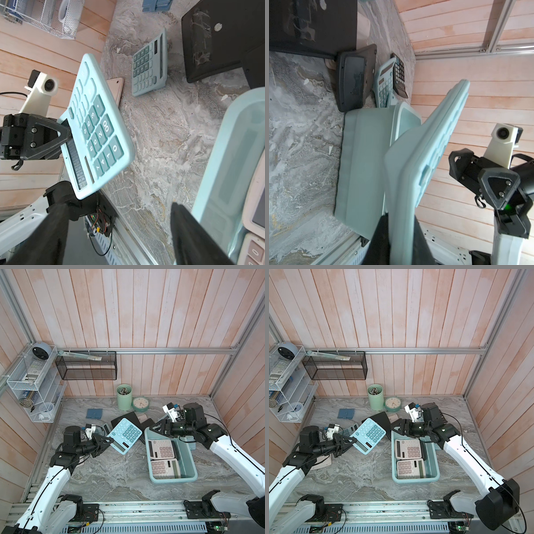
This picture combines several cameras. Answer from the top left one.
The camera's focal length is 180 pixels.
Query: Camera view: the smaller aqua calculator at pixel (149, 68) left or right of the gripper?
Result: right
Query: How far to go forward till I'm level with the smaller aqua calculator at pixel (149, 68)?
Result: roughly 38.9 cm
